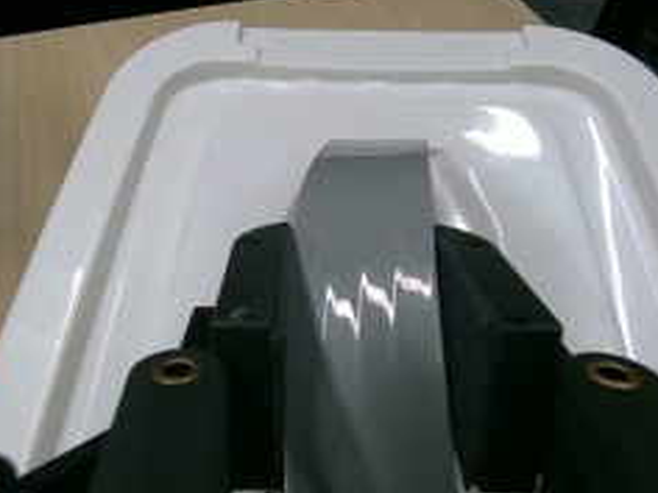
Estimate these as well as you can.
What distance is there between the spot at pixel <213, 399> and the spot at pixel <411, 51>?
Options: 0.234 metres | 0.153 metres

0.153 metres

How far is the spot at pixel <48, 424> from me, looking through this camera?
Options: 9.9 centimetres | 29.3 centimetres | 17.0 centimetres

9.9 centimetres

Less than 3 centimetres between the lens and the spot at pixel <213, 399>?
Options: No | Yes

No

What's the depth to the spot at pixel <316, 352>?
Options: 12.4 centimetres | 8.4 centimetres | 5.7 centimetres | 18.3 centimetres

8.4 centimetres

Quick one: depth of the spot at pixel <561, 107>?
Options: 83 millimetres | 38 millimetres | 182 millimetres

182 millimetres

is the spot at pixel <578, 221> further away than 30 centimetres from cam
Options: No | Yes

No

